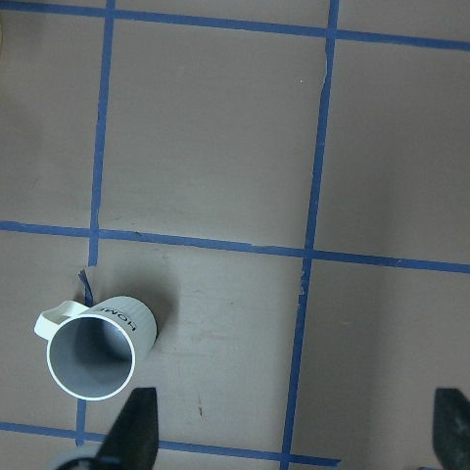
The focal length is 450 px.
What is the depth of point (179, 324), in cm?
51.6
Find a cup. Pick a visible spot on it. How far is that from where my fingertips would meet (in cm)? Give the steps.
Where the fingertips would meet: at (292, 399), depth ≈ 16.0 cm
Cup: at (96, 343), depth ≈ 51.0 cm
Forward = object depth - fingertip depth = 51.0 - 16.0 = 35.0 cm
Right of the fingertips ≈ -19.3 cm
Down from the fingertips ≈ 6.2 cm
Distance = √(forward² + right² + down²) = √(35.0² + (-19.3)² + 6.2²) = 40.4 cm
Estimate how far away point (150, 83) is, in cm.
49.6
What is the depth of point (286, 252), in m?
0.506
